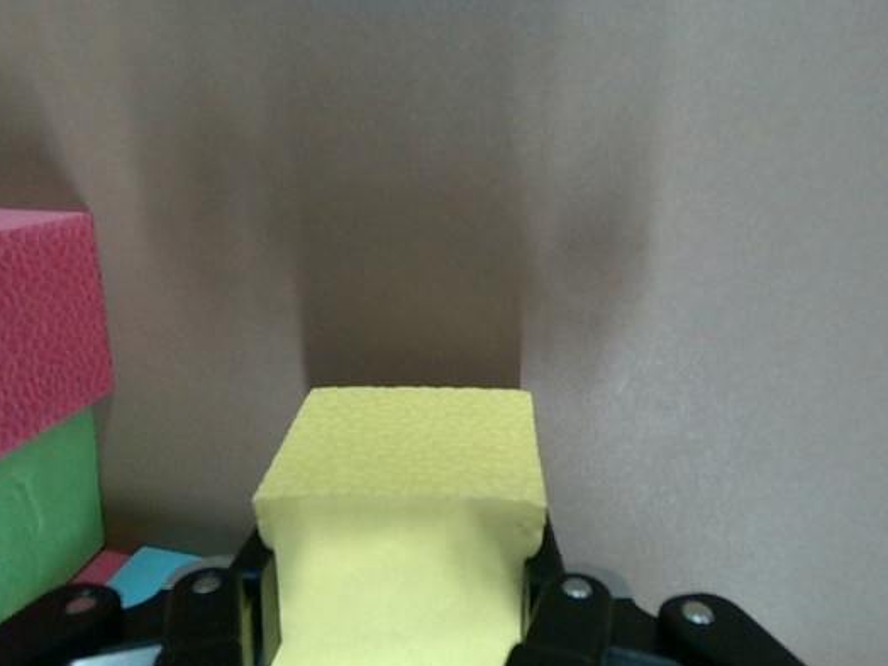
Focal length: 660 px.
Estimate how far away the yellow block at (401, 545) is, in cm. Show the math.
Actual size ≈ 5.3 cm
Edge pixels: (270, 545), (538, 545)
Size in the image = 538 - 270 = 268 px
Depth = focal length * actual size / size in the image = 660 * 5.3 / 268 = 13.1 cm
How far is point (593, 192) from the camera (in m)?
0.178
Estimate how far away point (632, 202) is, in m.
0.177
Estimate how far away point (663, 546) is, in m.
0.201
